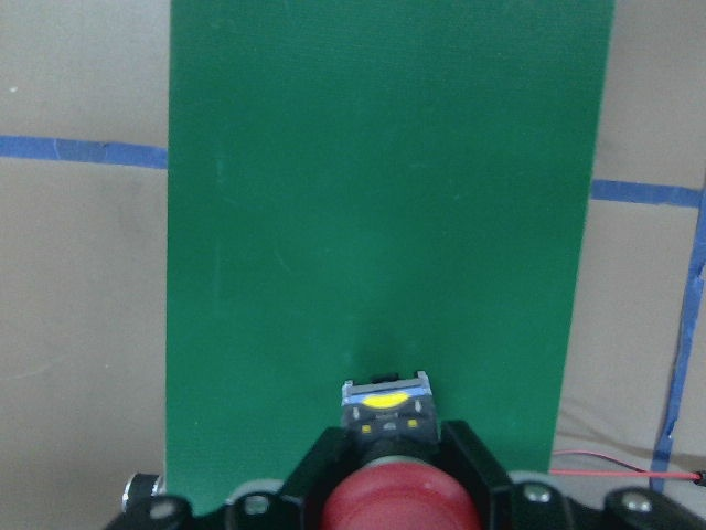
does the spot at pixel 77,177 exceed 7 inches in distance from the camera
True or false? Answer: true
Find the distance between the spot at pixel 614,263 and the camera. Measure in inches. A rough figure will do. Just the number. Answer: 10
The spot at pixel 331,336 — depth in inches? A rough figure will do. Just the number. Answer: 7
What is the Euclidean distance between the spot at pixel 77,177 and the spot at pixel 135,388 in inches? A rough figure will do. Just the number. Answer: 4
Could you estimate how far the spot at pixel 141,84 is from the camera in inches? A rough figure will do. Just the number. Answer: 9
